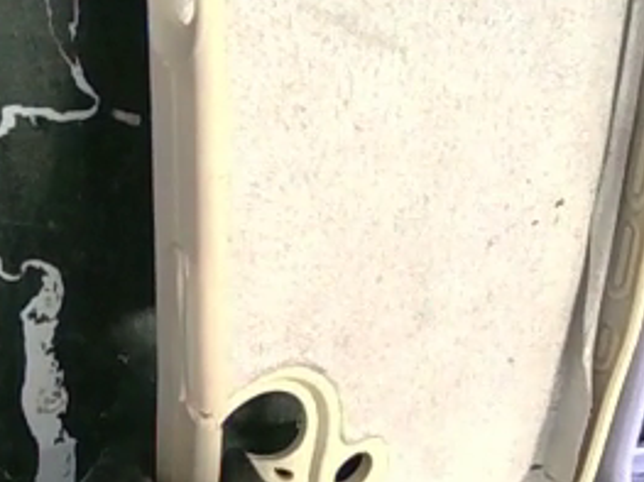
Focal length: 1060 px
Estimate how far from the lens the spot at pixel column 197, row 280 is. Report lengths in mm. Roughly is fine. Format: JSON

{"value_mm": 123}

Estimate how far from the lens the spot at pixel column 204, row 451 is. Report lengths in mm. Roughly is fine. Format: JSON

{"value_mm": 126}

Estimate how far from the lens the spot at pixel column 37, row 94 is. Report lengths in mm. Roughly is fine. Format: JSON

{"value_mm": 123}

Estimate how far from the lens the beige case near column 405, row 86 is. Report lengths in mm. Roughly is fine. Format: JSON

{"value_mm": 134}

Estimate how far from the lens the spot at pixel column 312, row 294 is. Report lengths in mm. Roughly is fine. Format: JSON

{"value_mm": 138}

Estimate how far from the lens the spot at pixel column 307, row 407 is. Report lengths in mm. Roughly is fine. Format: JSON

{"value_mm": 141}

